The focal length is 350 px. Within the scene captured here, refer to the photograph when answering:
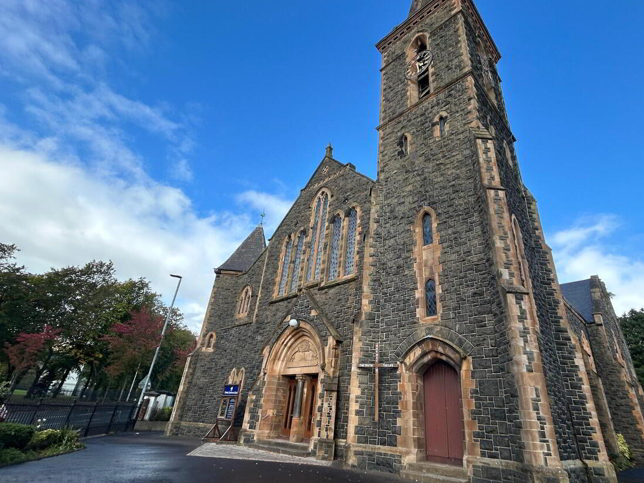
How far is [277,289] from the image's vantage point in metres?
18.6

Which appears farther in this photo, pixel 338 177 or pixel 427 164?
pixel 338 177

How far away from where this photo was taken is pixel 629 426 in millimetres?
15338

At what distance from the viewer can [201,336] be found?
21391mm

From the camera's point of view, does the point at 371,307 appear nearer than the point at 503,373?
No

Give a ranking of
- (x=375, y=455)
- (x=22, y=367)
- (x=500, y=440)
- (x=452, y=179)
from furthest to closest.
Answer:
1. (x=22, y=367)
2. (x=452, y=179)
3. (x=375, y=455)
4. (x=500, y=440)

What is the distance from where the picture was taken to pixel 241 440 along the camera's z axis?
1463cm

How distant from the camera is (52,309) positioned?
109 ft

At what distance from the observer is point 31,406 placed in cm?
1250

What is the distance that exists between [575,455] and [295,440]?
9.60 m

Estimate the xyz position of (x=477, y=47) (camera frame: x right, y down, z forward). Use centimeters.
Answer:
(797, -985, 1707)

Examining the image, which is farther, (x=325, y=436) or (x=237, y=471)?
(x=325, y=436)

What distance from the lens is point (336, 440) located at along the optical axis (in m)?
11.5

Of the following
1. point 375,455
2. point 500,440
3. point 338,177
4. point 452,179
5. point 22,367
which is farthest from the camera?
point 22,367

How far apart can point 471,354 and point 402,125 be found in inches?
411

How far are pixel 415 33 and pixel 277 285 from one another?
14899mm

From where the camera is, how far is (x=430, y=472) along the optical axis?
8.80 m

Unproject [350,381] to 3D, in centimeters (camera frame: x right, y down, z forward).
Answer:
(101, 458, 1134)

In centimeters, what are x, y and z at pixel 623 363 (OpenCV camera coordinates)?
(1918, 771, 2025)

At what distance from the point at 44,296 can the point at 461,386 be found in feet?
119

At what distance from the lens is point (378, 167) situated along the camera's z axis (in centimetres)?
1541

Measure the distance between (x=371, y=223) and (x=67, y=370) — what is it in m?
40.0

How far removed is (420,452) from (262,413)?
7475mm
